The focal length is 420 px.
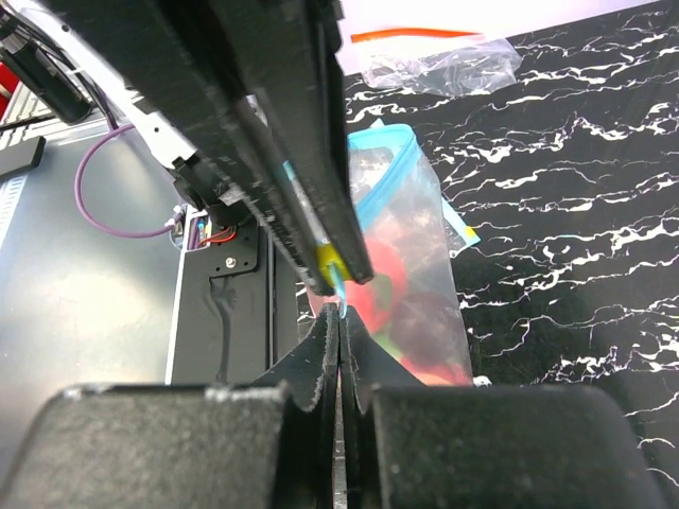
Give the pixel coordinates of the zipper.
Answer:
[342, 300]

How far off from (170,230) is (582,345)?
0.56 m

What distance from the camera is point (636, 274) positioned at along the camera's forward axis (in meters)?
0.45

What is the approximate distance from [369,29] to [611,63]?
37.4 centimetres

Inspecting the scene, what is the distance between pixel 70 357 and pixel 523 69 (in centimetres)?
76.9

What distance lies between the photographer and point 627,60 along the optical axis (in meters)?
0.60

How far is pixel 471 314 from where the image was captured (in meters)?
0.47

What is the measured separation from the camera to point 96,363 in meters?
0.53

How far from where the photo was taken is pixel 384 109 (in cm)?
64.7

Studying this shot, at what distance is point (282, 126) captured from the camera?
0.10 meters

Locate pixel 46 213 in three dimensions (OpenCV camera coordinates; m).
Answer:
(-0.501, -0.076, 0.692)

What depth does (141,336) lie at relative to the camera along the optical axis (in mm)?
537

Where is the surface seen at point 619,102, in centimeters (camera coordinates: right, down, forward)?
(37.8, -21.5, 56.3)

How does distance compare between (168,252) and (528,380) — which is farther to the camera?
(168,252)

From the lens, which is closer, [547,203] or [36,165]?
[547,203]

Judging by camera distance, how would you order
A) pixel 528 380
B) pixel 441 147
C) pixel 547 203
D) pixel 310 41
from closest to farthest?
pixel 310 41, pixel 528 380, pixel 547 203, pixel 441 147

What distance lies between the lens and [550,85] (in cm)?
60.4
